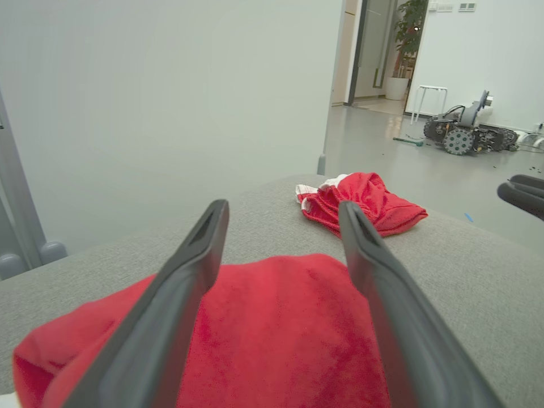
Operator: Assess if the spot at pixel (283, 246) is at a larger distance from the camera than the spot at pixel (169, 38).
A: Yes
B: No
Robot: B
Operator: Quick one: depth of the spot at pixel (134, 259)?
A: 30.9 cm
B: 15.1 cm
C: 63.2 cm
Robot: A
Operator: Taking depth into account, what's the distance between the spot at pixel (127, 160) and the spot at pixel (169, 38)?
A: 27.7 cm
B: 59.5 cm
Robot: A
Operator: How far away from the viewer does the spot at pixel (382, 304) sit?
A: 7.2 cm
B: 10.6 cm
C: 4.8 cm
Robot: A
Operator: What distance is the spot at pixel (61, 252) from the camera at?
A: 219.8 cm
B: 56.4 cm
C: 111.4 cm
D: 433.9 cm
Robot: B
